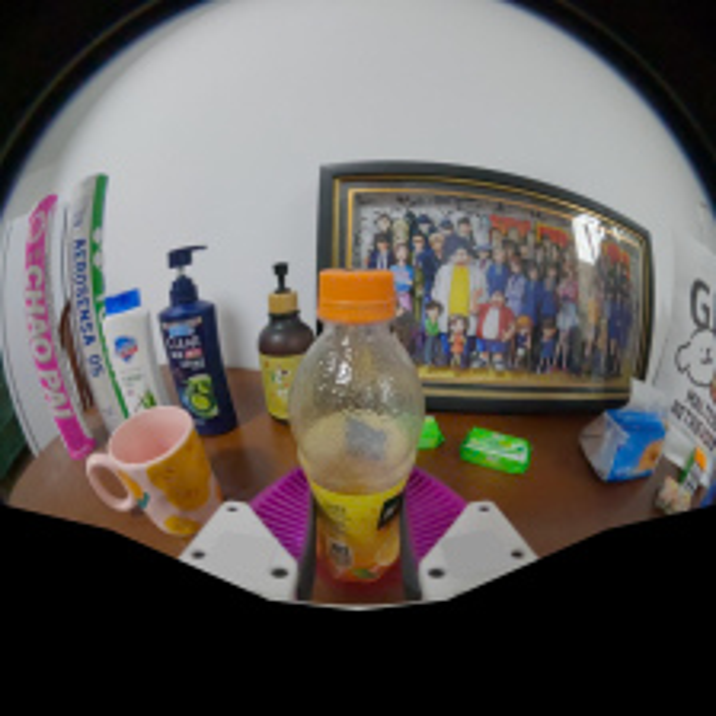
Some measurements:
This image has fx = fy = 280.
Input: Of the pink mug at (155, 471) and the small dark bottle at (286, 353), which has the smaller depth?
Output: That's the pink mug.
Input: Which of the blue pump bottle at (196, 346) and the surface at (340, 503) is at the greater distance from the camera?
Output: Probably the blue pump bottle at (196, 346).
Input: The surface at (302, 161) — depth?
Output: 15 inches, roughly.
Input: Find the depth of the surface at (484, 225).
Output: About 13 inches from the camera.
